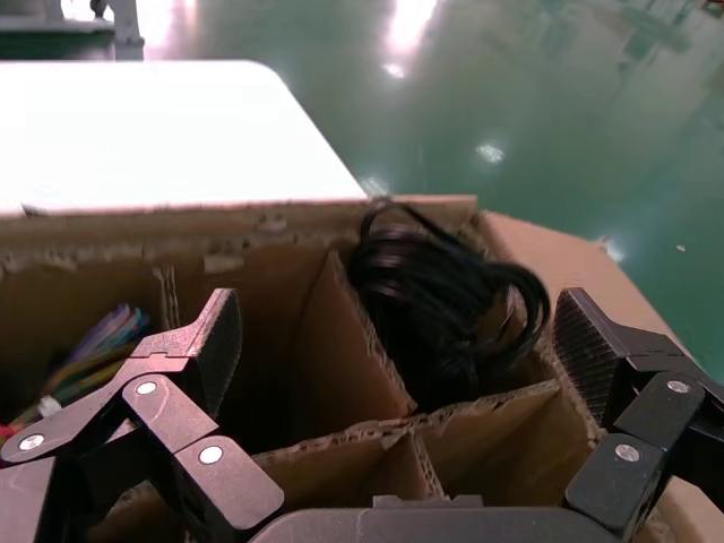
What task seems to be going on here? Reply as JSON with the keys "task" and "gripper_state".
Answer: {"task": "picking up or placing a bundle of black cable in a divided cardboard box", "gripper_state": "open"}
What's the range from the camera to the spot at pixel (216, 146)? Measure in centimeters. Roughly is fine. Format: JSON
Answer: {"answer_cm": 62}
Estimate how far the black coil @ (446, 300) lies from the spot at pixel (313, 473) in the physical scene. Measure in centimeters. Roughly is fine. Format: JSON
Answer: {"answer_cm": 8}
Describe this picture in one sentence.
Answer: An open black gripper is held over a divided cardboard box with a bundle of black cable in one compartment and colourful wires in another, beside a white surface and above a shiny green floor.
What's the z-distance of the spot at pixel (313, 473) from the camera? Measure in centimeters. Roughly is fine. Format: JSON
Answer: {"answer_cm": 18}
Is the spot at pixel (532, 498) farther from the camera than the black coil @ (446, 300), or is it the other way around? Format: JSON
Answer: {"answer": "spot at pixel (532, 498)"}
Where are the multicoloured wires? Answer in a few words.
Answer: In a cardboard box compartment, on the left
